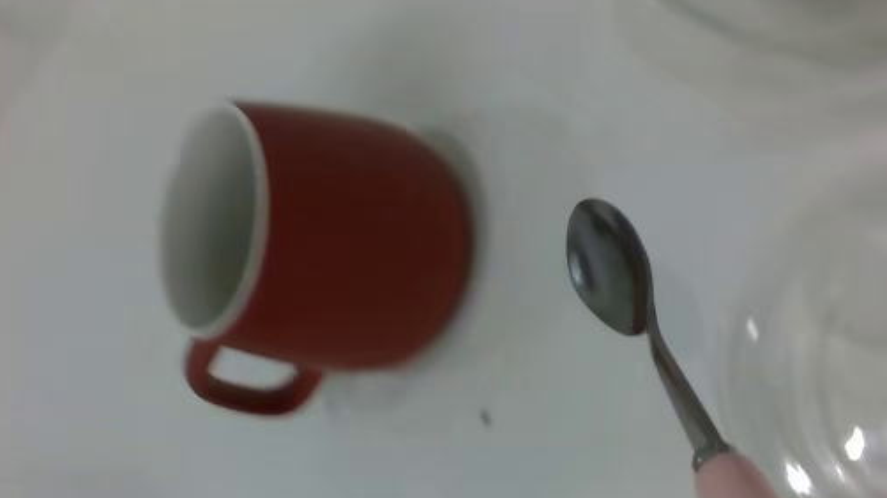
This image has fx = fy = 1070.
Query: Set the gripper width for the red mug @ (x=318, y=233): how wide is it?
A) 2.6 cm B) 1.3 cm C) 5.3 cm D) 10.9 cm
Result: D
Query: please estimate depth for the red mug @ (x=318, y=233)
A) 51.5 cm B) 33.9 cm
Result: B
